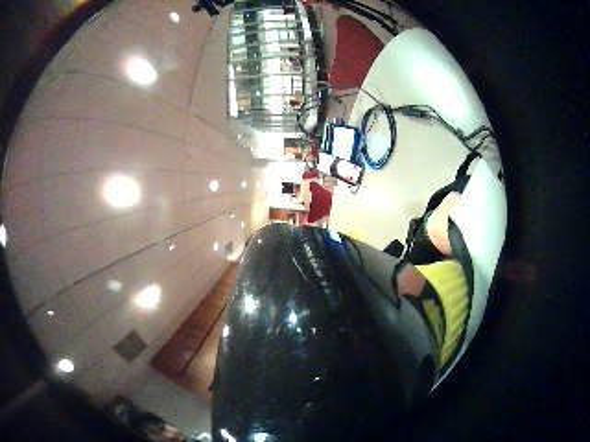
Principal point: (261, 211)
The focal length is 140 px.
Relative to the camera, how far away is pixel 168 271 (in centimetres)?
222.1

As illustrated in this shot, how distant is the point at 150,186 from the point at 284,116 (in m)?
4.818

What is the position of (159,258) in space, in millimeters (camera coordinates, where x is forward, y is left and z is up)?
(2015, 1730, -807)

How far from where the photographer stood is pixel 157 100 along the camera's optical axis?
1397 mm

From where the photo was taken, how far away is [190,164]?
8.175 ft

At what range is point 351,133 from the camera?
1.231 feet

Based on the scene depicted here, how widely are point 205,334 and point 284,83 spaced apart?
22.811ft

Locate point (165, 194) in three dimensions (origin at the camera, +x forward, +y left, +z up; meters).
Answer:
(2.024, 1.563, 0.277)

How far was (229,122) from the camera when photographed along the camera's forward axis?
3.510 metres

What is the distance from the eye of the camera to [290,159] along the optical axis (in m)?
5.658

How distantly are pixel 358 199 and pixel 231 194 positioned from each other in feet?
13.645

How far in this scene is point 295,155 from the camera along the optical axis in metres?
5.509

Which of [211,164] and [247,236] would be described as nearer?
[211,164]

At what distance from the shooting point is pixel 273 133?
5362 mm

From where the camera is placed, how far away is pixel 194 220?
286.2 centimetres

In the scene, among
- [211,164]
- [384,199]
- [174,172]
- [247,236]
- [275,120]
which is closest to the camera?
[384,199]

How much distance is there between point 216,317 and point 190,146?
3907 millimetres

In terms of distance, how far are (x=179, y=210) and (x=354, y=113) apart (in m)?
2.760

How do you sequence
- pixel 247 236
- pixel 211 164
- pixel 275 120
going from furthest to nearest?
pixel 247 236 → pixel 275 120 → pixel 211 164

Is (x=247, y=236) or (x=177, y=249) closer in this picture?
(x=177, y=249)

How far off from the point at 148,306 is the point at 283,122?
6.443 meters

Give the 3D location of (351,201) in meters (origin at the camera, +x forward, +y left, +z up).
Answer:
(0.462, -0.322, 0.035)

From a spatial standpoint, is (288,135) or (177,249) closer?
(177,249)
